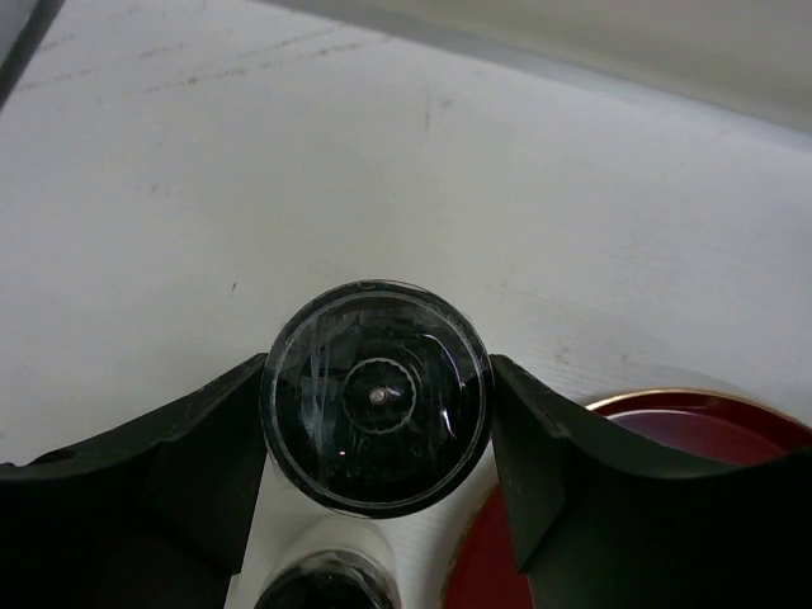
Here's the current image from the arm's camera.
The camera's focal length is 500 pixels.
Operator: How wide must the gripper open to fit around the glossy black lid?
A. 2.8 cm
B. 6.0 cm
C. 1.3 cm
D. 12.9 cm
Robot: B
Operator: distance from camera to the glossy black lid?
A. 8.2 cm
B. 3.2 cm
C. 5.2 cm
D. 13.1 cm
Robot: D
